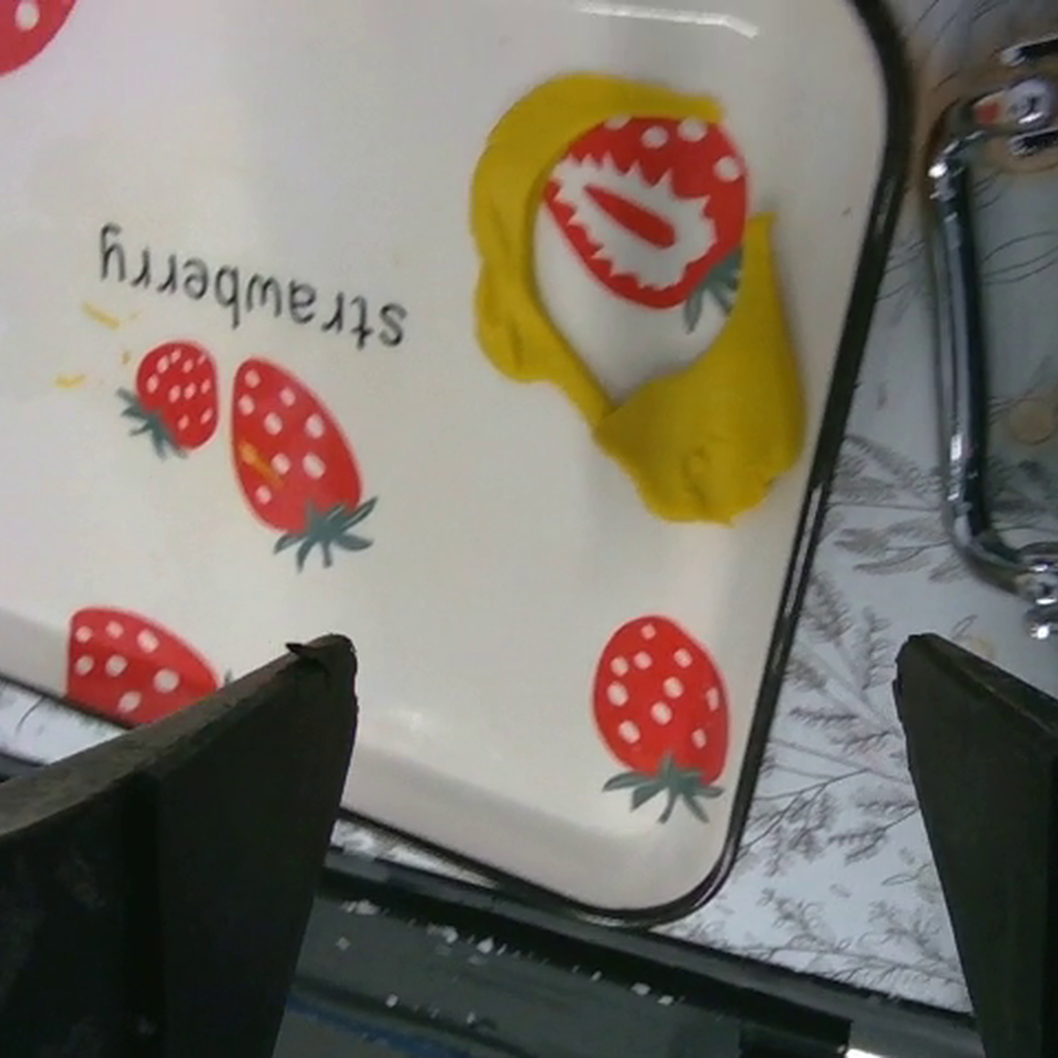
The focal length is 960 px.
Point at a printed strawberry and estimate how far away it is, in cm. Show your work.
Pixel: (657, 673)
Endpoints: (596, 718), (726, 718)
Size in pixels = 726 − 596 = 130 px
Real size ≈ 3.9 cm
Distance = focal length × real size / size in pixels = 960 × 3.9 / 130 = 28.8 cm
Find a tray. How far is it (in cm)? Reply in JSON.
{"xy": [247, 265], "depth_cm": 27.2}
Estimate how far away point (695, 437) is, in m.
0.236
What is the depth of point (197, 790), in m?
0.096
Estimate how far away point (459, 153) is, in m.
0.239
